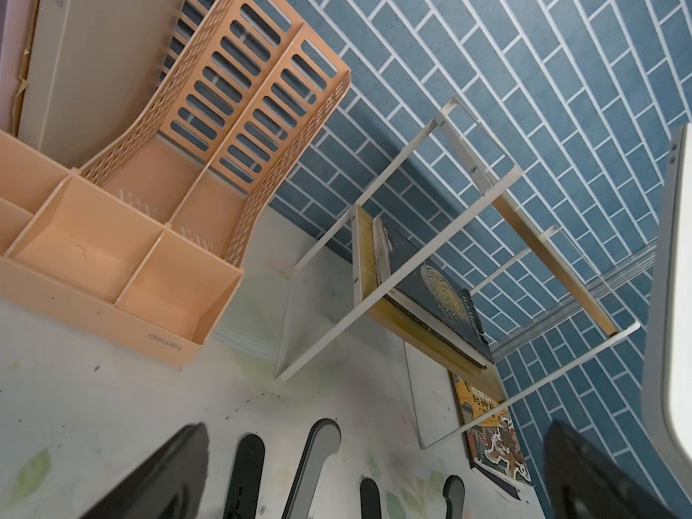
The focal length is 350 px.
The gripper's remaining advance to be level with the worn black book is 30.7cm.
Horizontally, the worn black book is offset from the gripper to the right.
